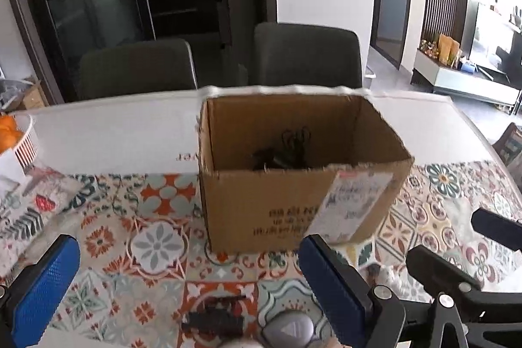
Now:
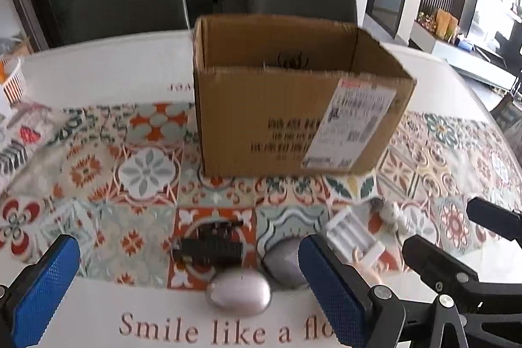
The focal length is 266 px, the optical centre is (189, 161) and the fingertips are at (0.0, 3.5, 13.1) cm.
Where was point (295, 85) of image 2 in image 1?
[294, 182]
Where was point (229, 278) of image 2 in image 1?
[231, 346]
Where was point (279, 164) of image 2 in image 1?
[281, 241]
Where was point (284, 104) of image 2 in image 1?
[284, 197]
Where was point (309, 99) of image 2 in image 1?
[307, 191]
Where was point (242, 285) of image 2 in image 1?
out of view
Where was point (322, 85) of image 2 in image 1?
[320, 179]
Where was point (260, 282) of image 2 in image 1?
out of view
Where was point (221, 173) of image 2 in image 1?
[227, 249]
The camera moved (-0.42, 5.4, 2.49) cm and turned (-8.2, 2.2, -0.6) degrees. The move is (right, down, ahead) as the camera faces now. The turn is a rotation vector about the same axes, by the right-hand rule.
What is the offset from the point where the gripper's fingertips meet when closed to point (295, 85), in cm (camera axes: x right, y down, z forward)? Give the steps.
Same point in image 1: (294, 182)
Lens distortion: too large to triangulate
Depth ≈ 21.4 cm
Right of the camera ≈ 9.4 cm
Down from the camera ≈ -6.7 cm
From the fingertips = (right, down, depth) - fingertips = (9.4, -6.7, 21.4) - (0.0, 3.5, 13.1) = (9.4, -10.2, 8.3) cm
If I closed now, would that point be between the fingertips? no
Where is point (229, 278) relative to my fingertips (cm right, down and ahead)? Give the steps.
Same point in image 1: (231, 346)
Lens distortion: too large to triangulate
Depth ≈ 23.1 cm
Right of the camera ≈ 3.8 cm
Down from the camera ≈ 10.9 cm
From the fingertips = (right, down, depth) - fingertips = (3.8, 10.9, 23.1) - (0.0, 3.5, 13.1) = (3.8, 7.4, 10.0) cm
If I closed now, would that point be between the fingertips? no
